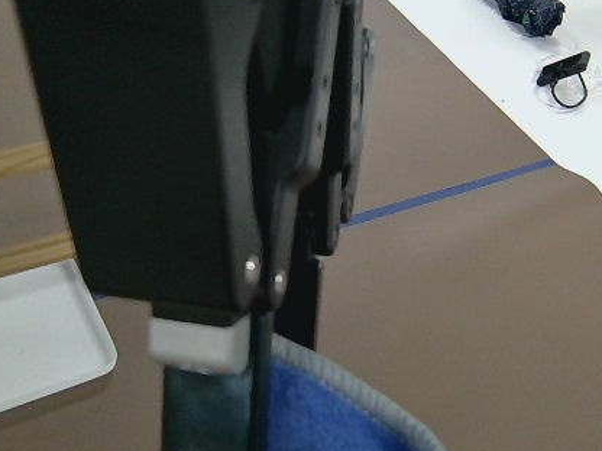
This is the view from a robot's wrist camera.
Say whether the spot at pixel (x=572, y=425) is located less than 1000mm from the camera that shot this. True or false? True.
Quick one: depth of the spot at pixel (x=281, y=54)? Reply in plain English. Somewhere near 124mm.
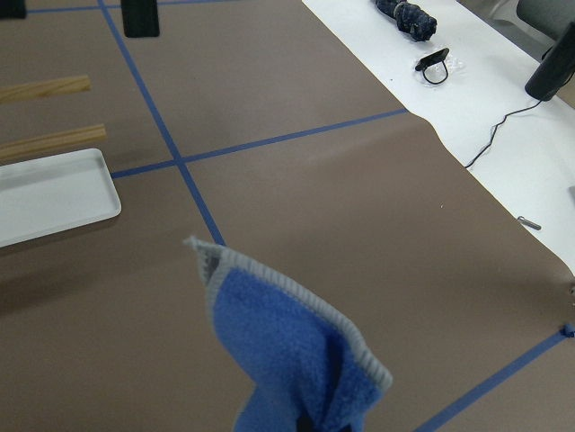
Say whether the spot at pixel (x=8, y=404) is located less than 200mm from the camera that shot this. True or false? False.
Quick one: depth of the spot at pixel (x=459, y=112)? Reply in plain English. Somewhere near 926mm.
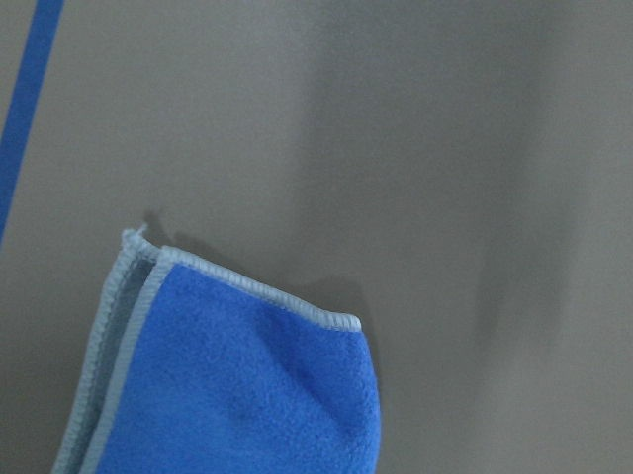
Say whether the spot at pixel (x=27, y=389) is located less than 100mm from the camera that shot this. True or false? False.
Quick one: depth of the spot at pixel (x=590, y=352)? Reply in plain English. Somewhere near 204mm.
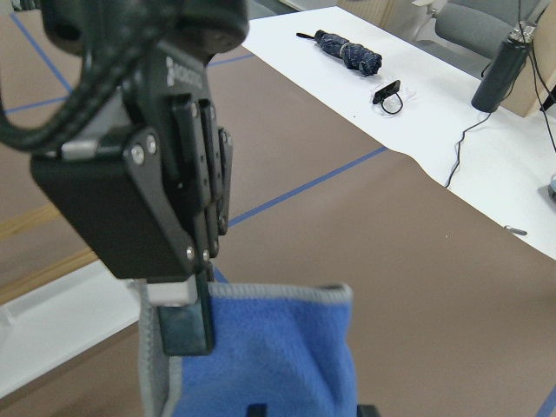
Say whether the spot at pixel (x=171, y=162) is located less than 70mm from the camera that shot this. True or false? False.
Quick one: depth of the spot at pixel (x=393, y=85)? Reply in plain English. Somewhere near 1013mm.
